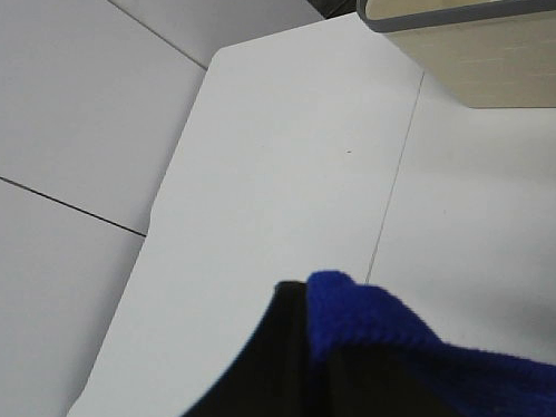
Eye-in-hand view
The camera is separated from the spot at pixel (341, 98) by 87.4 centimeters.
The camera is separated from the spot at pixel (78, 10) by 104.7 centimeters.
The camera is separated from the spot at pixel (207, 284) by 93.3 centimeters.
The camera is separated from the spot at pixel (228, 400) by 7.5 centimeters.
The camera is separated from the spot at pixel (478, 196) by 63.5 centimeters.
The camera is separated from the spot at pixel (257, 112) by 102.8 centimeters.
